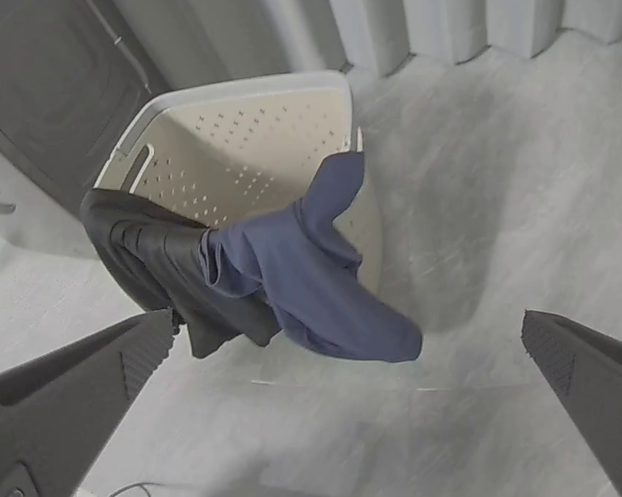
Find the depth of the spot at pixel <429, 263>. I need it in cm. 69.7 cm
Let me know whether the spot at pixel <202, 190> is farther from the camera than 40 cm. yes
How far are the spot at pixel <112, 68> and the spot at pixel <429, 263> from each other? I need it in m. 0.817 m
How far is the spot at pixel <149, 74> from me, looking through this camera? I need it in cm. 92.0 cm
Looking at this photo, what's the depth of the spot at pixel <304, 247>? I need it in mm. 376 mm
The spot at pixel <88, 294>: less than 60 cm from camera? no
